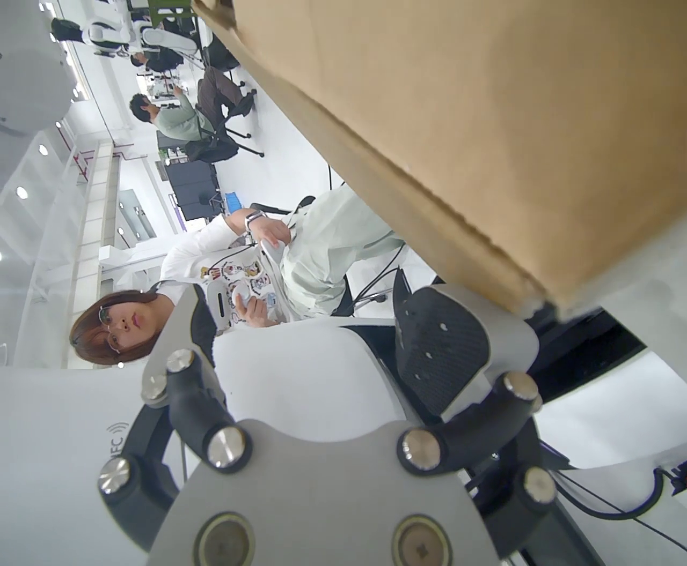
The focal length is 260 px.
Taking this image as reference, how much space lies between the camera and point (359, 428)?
0.711ft

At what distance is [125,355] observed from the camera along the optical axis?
2.313 ft

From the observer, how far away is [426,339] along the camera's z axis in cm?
9.5

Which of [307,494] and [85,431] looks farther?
[85,431]

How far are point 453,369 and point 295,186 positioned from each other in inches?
86.83

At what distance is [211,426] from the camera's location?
0.208ft

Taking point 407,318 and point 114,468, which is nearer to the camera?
point 114,468

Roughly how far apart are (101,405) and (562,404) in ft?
2.105

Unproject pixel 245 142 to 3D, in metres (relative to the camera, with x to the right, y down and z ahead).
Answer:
(-1.025, -1.518, 2.988)

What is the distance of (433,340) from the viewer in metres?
0.092

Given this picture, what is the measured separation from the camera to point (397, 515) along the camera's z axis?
0.048 meters

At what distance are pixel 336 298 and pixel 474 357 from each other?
0.701m

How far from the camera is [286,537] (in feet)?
0.149

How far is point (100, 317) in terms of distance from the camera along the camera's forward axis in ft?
2.191

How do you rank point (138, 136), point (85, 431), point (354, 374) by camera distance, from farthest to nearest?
point (138, 136), point (354, 374), point (85, 431)

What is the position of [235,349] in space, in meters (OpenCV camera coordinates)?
(-0.092, 0.074, 0.242)

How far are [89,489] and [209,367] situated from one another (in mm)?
170

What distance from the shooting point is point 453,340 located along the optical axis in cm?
8.4

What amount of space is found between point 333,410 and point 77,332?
2.617 ft

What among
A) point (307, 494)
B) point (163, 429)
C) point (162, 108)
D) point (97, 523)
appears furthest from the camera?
point (162, 108)

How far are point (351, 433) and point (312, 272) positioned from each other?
1.394 feet

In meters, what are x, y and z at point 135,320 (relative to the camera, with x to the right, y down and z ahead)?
(-0.557, 0.140, 0.711)

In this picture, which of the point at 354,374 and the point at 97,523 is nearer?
the point at 97,523
